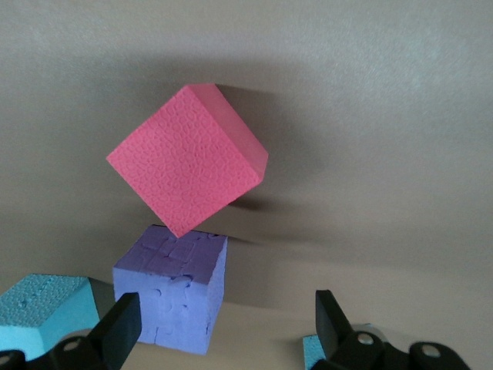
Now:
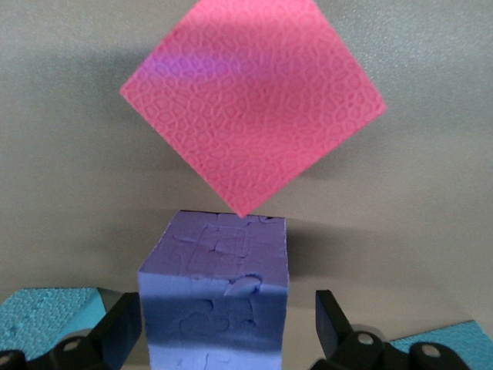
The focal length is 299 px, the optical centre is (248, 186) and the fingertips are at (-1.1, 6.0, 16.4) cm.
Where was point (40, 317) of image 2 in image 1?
[44, 296]
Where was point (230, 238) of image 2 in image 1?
[181, 248]
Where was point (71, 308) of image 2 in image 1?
[67, 291]
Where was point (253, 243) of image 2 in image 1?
[196, 253]
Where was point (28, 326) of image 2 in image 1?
[35, 301]
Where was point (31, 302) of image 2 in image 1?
[38, 284]
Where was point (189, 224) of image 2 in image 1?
[155, 236]
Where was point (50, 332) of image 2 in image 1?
[51, 306]
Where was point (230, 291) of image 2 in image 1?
[171, 285]
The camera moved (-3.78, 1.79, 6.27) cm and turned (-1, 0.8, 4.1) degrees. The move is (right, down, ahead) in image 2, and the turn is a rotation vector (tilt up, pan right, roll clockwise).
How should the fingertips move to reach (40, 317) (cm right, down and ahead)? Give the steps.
Match in image 1: (44, 296)
Lens distortion: small, but the point shifts too little to triangulate reliably
Estimated depth ~ 18.0 cm
Right of the camera ~ -12.7 cm
Down from the camera ~ 8.0 cm
Offset = (right, down, depth) - fingertips = (-12.7, 8.0, 18.0) - (-1.1, 6.0, 16.4) = (-11.6, 2.0, 1.6) cm
Would closing now pinch that exact spot? no
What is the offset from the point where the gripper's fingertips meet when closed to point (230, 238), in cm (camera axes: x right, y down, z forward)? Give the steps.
Match in image 1: (181, 248)
Lens distortion: small
Without the rotation = (181, 248) rotated by (1, -0.8, -4.1) degrees = (181, 248)
Shift in x = 181 - 230 = -49 px
Pixels from centre = 181 - 248 = -67 px
Depth = (focal length * move right - pixels from centre * move ahead) / shift = (299 * (-3.78) - (-67) * 6.27) / (-49) = (-1130.22 - (-420.09)) / (-49) = -710.13 / (-49) = 14.5 cm
Right of the camera = (x - centre x) * depth / focal length = (230 - 248) * 14.5 / 299 = -0.9 cm
Down from the camera = (y - centre y) * depth / focal length = (238 - 186) * 14.5 / 299 = 2.5 cm
Offset = (right, down, depth) - fingertips = (-0.9, 2.5, 14.5) - (-1.1, 6.0, 16.4) = (0.2, -3.5, -1.9) cm
Would closing now pinch that exact spot? no
